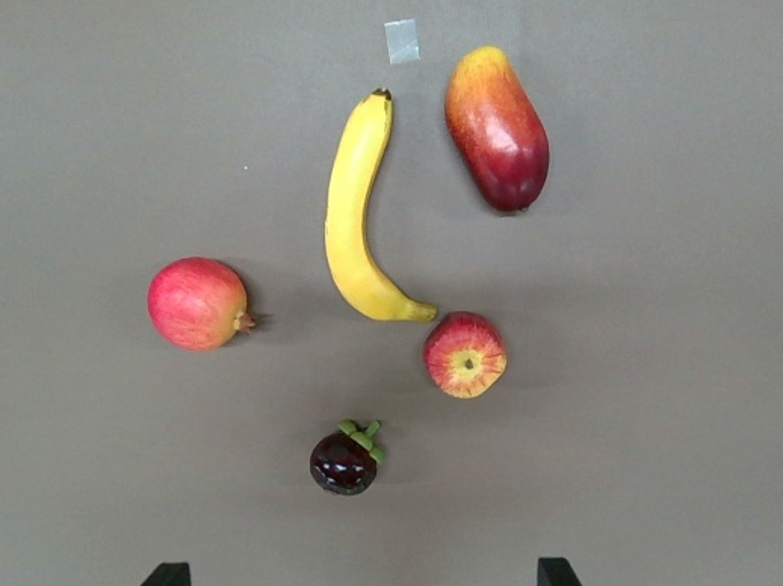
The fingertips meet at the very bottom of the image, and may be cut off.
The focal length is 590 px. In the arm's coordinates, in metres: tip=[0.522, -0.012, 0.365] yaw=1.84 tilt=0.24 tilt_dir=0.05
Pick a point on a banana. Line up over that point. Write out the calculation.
Banana: at (362, 281)
Spot straight below the gripper: (414, 290)
Offset right in the picture ≈ -0.043 m
Offset up in the picture ≈ 0.014 m
Picture right, in the arm's axes = (cos(yaw), sin(yaw)) = (cos(1.84), sin(1.84)) = (-0.266, 0.964)
Picture up, in the arm's axes = (-sin(yaw), cos(yaw)) = (-0.964, -0.266)
Move = offset right * picture right + offset up * picture up = -0.043 * (-0.266, 0.964) + 0.014 * (-0.964, -0.266) = (-0.002, -0.045) m
Goal = tip + move = (0.522, -0.012) + (-0.002, -0.045) = (0.520, -0.057) m
Length of the move = sqrt((-0.002)^2 + (-0.045)^2) = 0.045 m
Lined up already (within 0.02 m)? 0.045 >= 0.02, so no
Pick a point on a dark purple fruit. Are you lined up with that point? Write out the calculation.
Dark purple fruit: at (345, 459)
Spot straight below the gripper: (414, 290)
Offset right in the picture ≈ -0.062 m
Offset up in the picture ≈ -0.142 m
Picture right, in the arm's axes = (cos(yaw), sin(yaw)) = (cos(1.84), sin(1.84)) = (-0.266, 0.964)
Picture up, in the arm's axes = (-sin(yaw), cos(yaw)) = (-0.964, -0.266)
Move = offset right * picture right + offset up * picture up = -0.062 * (-0.266, 0.964) + (-0.142) * (-0.964, -0.266) = (0.153, -0.022) m
Goal = tip + move = (0.522, -0.012) + (0.153, -0.022) = (0.675, -0.034) m
Length of the move = sqrt(0.153^2 + (-0.022)^2) = 0.155 m
Lined up (within 0.02 m)? 0.155 >= 0.02, so no
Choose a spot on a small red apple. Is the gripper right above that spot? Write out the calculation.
Small red apple: at (466, 360)
Spot straight below the gripper: (414, 290)
Offset right in the picture ≈ 0.043 m
Offset up in the picture ≈ -0.045 m
Picture right, in the arm's axes = (cos(yaw), sin(yaw)) = (cos(1.84), sin(1.84)) = (-0.266, 0.964)
Picture up, in the arm's axes = (-sin(yaw), cos(yaw)) = (-0.964, -0.266)
Move = offset right * picture right + offset up * picture up = 0.043 * (-0.266, 0.964) + (-0.045) * (-0.964, -0.266) = (0.032, 0.053) m
Goal = tip + move = (0.522, -0.012) + (0.032, 0.053) = (0.554, 0.041) m
Length of the move = sqrt(0.032^2 + 0.053^2) = 0.062 m
Lined up (within 0.02 m)? 0.062 >= 0.02, so no
